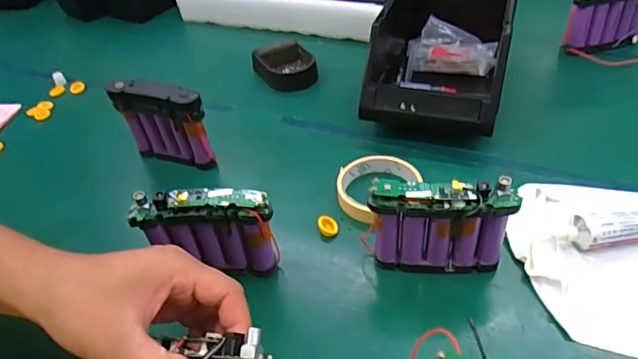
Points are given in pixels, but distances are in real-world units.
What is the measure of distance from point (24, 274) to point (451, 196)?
0.972 ft

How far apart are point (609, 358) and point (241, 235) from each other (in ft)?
0.98

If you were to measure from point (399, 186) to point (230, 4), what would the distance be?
2.097 ft

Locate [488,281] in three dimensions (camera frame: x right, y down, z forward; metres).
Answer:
(0.149, 0.090, 0.419)

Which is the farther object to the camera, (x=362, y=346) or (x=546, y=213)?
(x=546, y=213)

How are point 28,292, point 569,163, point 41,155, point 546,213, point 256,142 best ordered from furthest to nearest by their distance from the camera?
point 41,155 → point 256,142 → point 569,163 → point 546,213 → point 28,292

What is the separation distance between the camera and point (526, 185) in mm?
481

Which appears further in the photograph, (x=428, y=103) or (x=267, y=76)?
(x=267, y=76)

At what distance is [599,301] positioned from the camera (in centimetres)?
38.6

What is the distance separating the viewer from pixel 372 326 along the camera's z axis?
39.0 cm

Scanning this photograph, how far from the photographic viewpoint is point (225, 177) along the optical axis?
571mm

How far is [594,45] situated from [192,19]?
0.69 meters

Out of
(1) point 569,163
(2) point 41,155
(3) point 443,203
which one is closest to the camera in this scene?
(3) point 443,203

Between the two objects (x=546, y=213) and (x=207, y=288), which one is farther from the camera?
(x=546, y=213)

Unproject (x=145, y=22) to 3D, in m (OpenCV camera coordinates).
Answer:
(-0.344, -0.311, 0.939)

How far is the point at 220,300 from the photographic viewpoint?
0.30 metres

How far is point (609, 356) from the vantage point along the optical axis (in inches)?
13.92

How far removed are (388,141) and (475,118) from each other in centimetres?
10.9

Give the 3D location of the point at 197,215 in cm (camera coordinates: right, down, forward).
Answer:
(-10.1, 3.0, 39.5)

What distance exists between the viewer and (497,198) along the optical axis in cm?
37.2

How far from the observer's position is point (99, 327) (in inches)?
10.55

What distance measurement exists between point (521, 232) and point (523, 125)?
0.619 ft

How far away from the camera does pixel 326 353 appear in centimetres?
37.4
